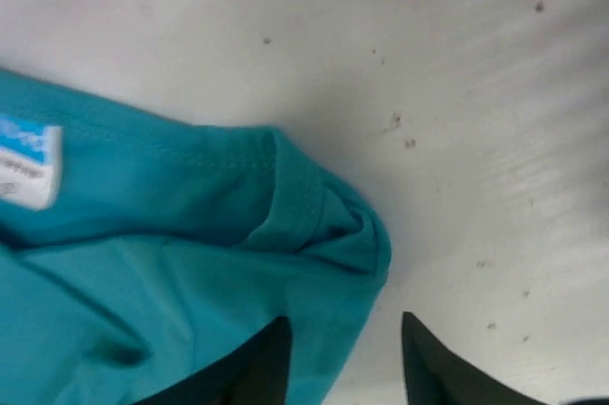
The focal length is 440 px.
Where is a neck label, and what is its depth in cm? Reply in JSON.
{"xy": [25, 161], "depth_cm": 13.8}
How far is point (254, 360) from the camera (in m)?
0.113
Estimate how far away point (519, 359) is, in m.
0.178
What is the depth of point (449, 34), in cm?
11.2
